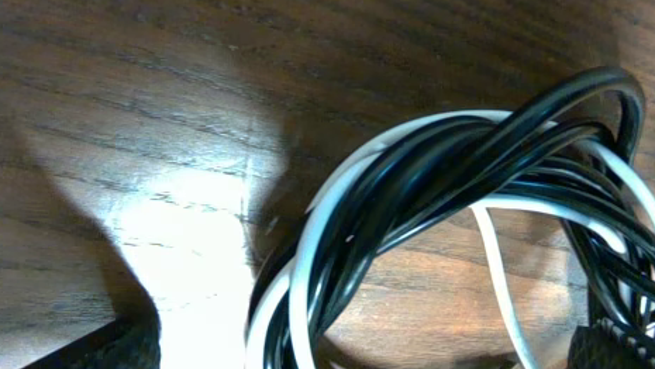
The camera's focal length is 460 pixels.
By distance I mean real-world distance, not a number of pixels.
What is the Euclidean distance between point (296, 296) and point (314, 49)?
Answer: 0.042 meters
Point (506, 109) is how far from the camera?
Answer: 0.095 meters
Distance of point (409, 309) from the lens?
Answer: 0.117 meters
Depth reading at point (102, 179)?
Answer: 0.082 meters
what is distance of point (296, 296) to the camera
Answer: 0.078 meters
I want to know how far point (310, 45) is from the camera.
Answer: 0.079 meters
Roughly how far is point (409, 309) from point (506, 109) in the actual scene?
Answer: 0.056 meters
